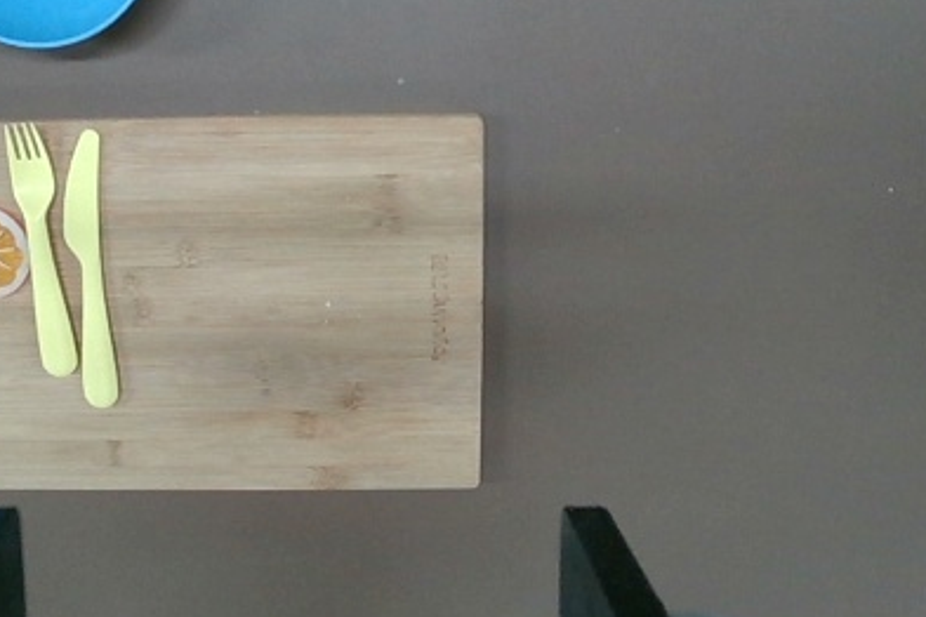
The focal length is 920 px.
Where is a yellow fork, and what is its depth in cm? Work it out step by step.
Location: (41, 246)
Opposite edges: (23, 122), (65, 375)
Span in pixels = sqrt((65 - 23)^2 + (375 - 122)^2) = 256 px
Physical span: about 15.8 cm
Depth = focal length * physical span / span in pixels = 920 * 15.8 / 256 = 56.8 cm
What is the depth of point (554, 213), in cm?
56.0
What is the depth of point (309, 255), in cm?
55.5
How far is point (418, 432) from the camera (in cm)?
57.2
